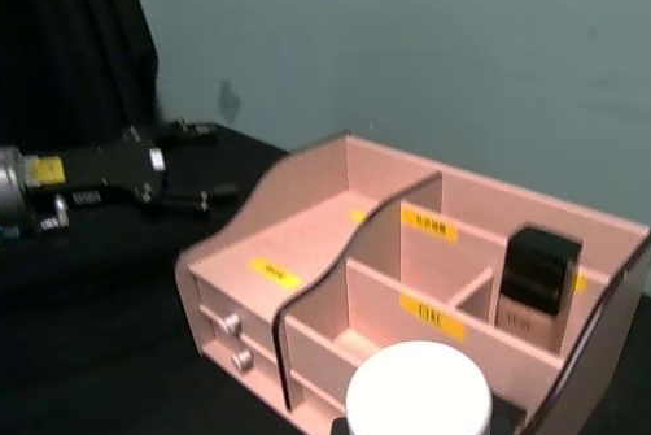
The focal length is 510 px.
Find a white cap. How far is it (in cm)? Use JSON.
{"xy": [419, 403], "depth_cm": 12.2}
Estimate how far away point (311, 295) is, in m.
0.33
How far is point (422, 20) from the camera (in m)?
0.54
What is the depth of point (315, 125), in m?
0.74
